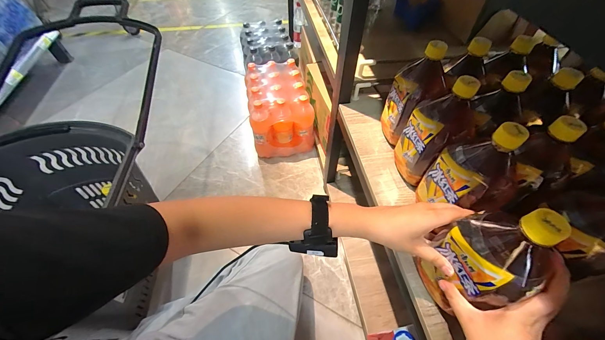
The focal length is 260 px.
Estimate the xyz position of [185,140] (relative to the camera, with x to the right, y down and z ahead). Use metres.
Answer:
(-0.530, -0.135, 1.173)

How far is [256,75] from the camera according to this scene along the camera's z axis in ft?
3.413

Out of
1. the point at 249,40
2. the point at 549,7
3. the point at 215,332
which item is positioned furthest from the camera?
the point at 249,40

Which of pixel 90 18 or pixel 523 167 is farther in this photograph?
pixel 90 18

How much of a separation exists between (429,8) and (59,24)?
1.110m

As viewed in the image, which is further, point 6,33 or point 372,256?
point 6,33

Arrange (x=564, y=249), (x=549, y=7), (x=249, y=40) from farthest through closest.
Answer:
(x=249, y=40), (x=549, y=7), (x=564, y=249)

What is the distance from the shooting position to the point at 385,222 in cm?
32.4

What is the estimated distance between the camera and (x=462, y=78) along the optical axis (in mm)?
368

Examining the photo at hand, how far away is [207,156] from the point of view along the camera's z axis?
1.101m

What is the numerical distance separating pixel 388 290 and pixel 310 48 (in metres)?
1.059

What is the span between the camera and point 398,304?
0.682m

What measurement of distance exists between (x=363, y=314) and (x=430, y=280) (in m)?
0.401

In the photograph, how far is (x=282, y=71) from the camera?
104.7 cm

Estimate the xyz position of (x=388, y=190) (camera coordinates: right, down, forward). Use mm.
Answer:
(164, 38, 492)

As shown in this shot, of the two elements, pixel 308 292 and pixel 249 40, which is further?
pixel 249 40

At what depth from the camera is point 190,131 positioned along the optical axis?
1.217 meters

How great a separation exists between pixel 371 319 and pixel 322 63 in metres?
0.894

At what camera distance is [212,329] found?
1.374 ft

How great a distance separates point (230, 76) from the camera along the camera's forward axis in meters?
1.508

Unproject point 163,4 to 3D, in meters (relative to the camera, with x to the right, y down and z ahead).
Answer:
(-1.192, -1.421, 2.228)

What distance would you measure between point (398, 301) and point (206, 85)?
4.630 feet

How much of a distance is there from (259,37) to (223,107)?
0.380 metres
